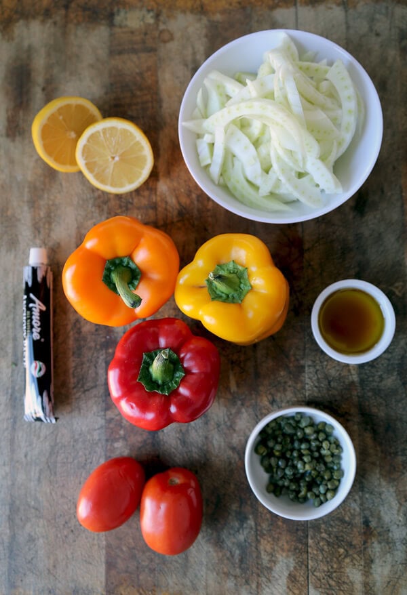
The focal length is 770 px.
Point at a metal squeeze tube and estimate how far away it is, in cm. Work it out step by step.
Pixel: (37, 337)
Edge pixels: (36, 248), (39, 420)
Size in the image = sqrt((39 - 36)**2 + (420 - 248)**2) = 172 px
Physical size ~ 14.0 cm
Distance from the camera = focal length * physical size / size in the image = 770 * 14.0 / 172 = 62.7 cm
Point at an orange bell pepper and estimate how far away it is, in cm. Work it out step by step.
Pixel: (121, 272)
Edge pixels: (69, 301), (172, 242)
Size in the image = sqrt((172 - 69)**2 + (301 - 242)**2) = 119 px
Physical size ~ 9.0 cm
Distance from the camera = focal length * physical size / size in the image = 770 * 9.0 / 119 = 58.2 cm
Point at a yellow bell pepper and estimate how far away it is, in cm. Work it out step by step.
Pixel: (234, 289)
Edge pixels: (195, 257), (281, 325)
Size in the image = sqrt((281 - 195)**2 + (325 - 257)**2) = 110 px
Physical size ~ 8.2 cm
Distance from the camera = focal length * physical size / size in the image = 770 * 8.2 / 110 = 57.4 cm
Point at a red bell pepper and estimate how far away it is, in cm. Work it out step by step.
Pixel: (163, 373)
Edge pixels: (112, 400), (216, 347)
Size in the image = sqrt((216 - 112)**2 + (400 - 347)**2) = 117 px
Physical size ~ 8.7 cm
Distance from the camera = focal length * physical size / size in the image = 770 * 8.7 / 117 = 57.3 cm
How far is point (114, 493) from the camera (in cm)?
59.4
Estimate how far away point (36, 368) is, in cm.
62.5
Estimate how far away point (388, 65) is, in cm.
62.7
